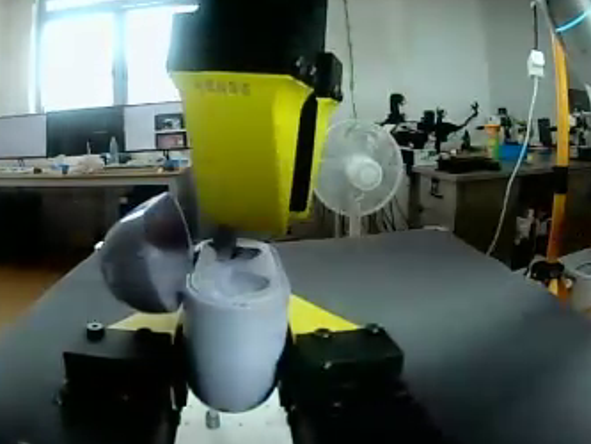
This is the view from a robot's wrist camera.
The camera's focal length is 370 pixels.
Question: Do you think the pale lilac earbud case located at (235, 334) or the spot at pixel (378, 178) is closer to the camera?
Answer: the pale lilac earbud case located at (235, 334)

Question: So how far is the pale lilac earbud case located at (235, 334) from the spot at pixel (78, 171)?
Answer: roughly 230.7 centimetres

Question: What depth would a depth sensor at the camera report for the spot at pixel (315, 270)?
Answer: roughly 56.7 centimetres

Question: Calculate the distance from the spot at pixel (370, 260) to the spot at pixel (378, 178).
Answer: roughly 54.7 centimetres

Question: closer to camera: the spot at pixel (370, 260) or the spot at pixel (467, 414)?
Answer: the spot at pixel (467, 414)

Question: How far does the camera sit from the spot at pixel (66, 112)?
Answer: roughly 220.5 centimetres

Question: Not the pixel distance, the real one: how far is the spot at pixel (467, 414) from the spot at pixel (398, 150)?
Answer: roughly 106.2 centimetres

